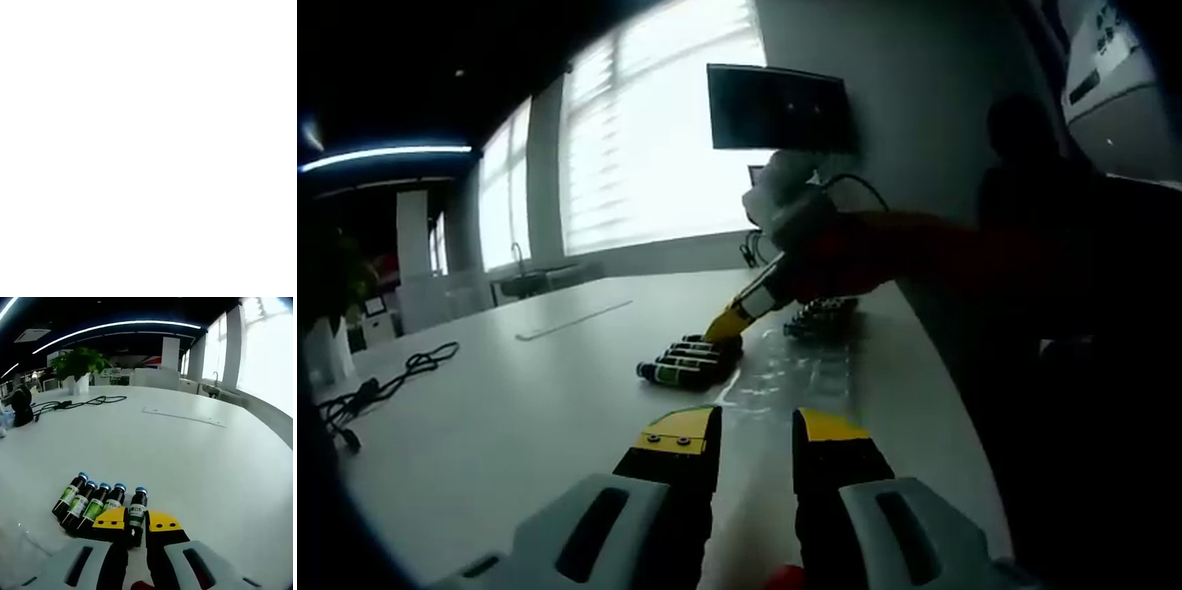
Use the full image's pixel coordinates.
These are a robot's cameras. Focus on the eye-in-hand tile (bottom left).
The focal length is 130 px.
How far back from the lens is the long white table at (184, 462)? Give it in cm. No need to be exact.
21

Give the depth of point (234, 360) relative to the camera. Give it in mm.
1548

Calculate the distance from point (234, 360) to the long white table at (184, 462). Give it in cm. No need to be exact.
254

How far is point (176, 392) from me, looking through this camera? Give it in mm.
856

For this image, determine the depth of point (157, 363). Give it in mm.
4899

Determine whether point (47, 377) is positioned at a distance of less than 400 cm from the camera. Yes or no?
Yes.

